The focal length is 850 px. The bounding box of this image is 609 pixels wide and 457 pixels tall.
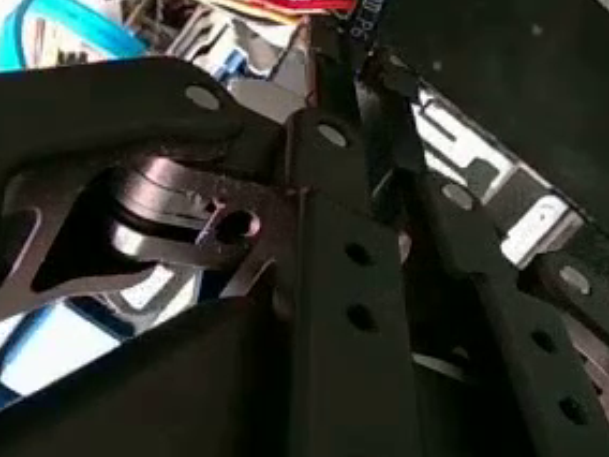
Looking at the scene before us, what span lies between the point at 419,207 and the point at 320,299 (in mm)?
43

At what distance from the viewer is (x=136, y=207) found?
10.8 centimetres

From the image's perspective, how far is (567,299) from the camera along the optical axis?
11.6 centimetres

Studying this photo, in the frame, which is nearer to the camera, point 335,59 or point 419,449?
point 419,449

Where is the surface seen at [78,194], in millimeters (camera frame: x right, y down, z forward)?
(-26, -4, 98)

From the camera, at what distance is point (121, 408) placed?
70 mm

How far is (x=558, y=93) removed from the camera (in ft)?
0.576

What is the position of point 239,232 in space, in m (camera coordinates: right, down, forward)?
(-0.009, 0.000, 0.112)

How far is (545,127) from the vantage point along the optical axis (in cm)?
17.8

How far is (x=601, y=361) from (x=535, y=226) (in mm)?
85

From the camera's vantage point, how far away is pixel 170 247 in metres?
0.111

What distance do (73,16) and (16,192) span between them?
13.4 cm

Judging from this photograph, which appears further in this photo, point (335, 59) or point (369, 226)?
point (335, 59)

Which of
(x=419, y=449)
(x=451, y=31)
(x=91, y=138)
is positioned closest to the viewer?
(x=419, y=449)

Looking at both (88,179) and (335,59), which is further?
(335,59)

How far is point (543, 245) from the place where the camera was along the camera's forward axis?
195 mm

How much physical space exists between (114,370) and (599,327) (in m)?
0.067

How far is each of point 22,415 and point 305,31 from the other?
99mm

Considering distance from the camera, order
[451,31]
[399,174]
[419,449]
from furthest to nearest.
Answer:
1. [451,31]
2. [399,174]
3. [419,449]

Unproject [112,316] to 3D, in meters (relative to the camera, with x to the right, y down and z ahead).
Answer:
(-0.047, 0.021, 0.209)

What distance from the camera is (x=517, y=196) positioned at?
0.191 m

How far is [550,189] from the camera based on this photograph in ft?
0.618
